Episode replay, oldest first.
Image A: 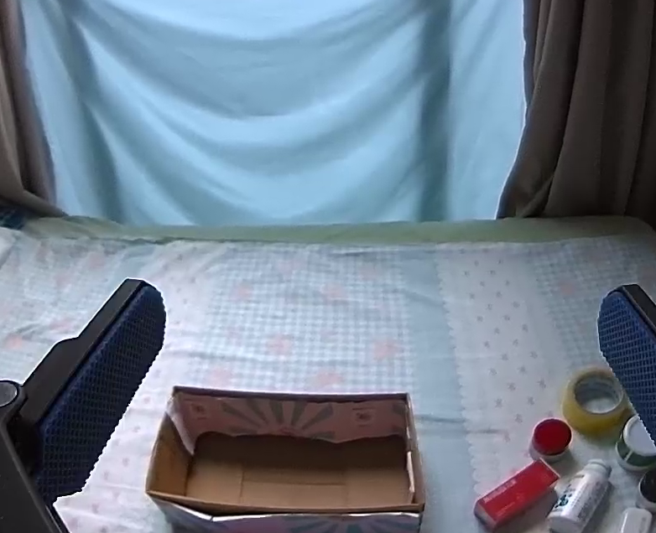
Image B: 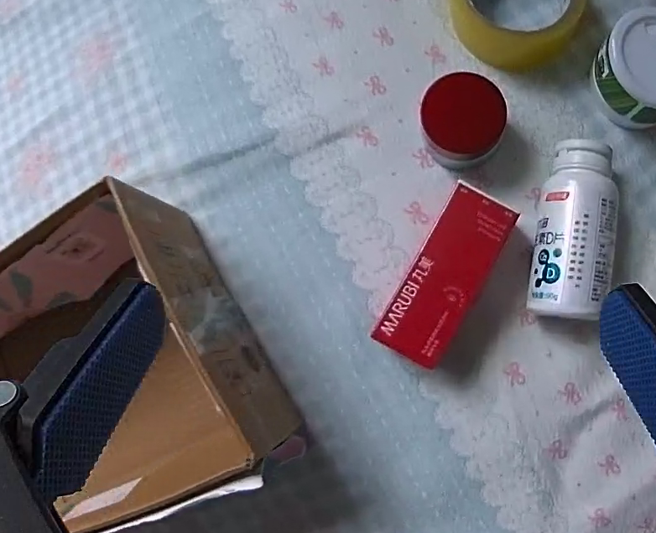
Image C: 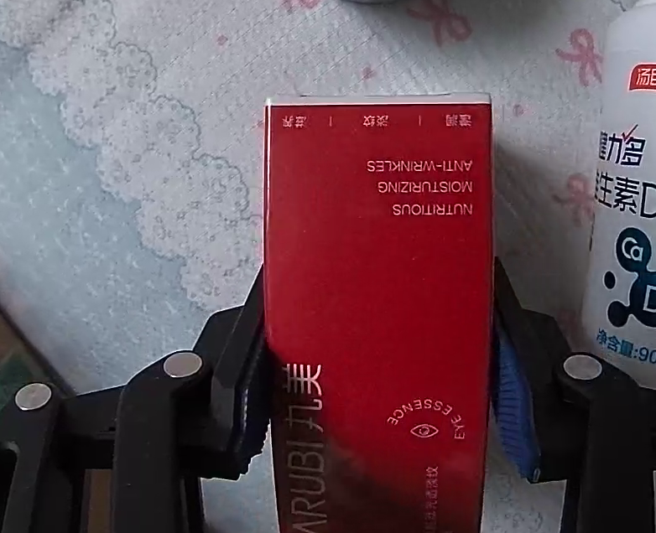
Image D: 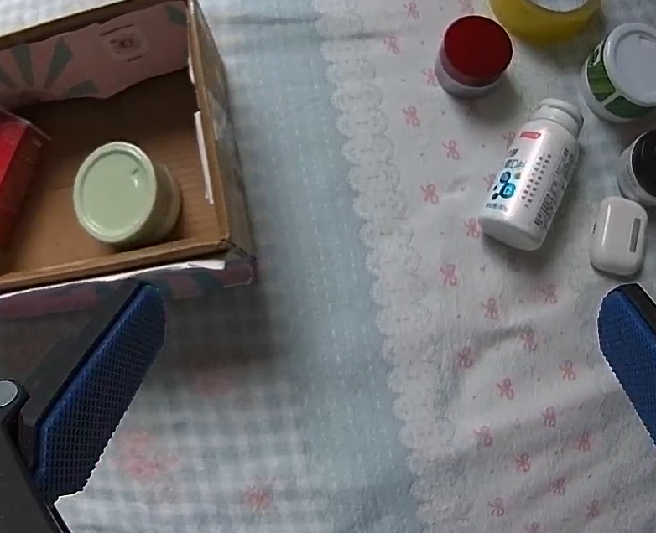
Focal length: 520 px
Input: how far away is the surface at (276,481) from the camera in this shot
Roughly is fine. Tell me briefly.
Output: Somewhere near 34 centimeters.
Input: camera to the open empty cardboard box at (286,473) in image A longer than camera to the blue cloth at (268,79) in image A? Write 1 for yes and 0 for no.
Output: 0
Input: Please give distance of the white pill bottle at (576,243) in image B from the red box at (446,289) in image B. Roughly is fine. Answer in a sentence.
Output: They're about 8 centimeters apart.
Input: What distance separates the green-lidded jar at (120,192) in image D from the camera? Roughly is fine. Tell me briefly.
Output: Depth: 33 centimeters.
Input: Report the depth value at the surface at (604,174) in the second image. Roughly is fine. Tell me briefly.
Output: Depth: 27 centimeters.
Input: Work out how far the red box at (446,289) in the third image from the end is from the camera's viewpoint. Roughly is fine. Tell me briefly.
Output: 28 centimeters or so.
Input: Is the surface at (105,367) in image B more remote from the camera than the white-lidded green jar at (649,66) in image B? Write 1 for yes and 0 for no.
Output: 0
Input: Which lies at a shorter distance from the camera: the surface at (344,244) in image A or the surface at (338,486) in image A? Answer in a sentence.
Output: The surface at (338,486) in image A is the nearer one.
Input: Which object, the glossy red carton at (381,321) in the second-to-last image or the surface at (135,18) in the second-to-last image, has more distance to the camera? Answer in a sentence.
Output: The surface at (135,18) in the second-to-last image is further away.
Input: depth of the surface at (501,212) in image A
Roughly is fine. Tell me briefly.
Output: Looks like 116 centimeters.
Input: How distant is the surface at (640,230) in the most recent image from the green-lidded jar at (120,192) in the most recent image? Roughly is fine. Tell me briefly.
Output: roughly 37 centimeters
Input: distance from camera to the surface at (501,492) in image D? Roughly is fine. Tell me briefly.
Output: Approximately 33 centimeters.
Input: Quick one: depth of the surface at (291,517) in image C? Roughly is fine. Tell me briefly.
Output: 9 centimeters from the camera.
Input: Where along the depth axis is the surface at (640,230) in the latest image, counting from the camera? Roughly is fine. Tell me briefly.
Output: 34 centimeters or so.
